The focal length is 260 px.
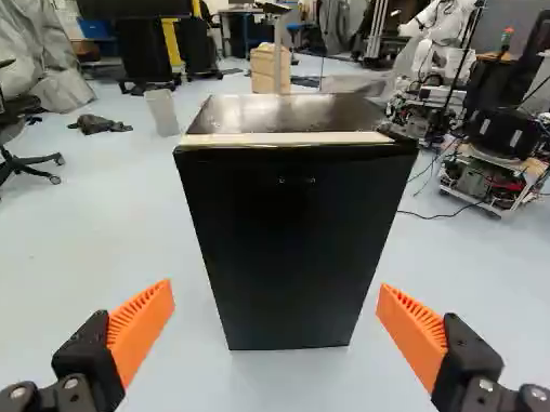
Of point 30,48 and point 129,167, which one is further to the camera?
point 30,48

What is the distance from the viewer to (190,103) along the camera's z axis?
3827mm

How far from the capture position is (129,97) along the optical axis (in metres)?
4.11

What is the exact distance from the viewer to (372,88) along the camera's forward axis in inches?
150.02

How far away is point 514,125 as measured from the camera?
1.33 metres

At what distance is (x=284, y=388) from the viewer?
2.752ft

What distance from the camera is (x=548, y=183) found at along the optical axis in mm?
1950

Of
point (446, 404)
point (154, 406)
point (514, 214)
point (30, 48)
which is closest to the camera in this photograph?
point (446, 404)

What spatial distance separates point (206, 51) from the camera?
4.89 m

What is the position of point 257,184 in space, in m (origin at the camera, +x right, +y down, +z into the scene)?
(-0.035, -0.042, 0.529)

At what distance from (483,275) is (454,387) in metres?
1.51

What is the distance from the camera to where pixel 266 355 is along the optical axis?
93.1 cm

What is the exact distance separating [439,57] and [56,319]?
321.7 cm

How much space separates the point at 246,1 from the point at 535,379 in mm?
7488

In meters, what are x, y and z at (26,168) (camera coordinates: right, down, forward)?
(-1.906, -0.288, 2.010)

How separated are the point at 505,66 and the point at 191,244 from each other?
2.84 metres

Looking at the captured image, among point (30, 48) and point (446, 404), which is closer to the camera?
point (446, 404)

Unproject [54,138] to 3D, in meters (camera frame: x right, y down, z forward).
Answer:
(-2.320, -0.701, 2.798)

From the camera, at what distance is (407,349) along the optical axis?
13.4 centimetres

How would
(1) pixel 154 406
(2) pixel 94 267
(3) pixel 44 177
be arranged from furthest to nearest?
(3) pixel 44 177 → (2) pixel 94 267 → (1) pixel 154 406

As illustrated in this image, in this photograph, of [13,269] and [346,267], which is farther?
[13,269]

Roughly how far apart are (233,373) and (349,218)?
72.4cm

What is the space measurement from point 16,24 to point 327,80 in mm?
3918
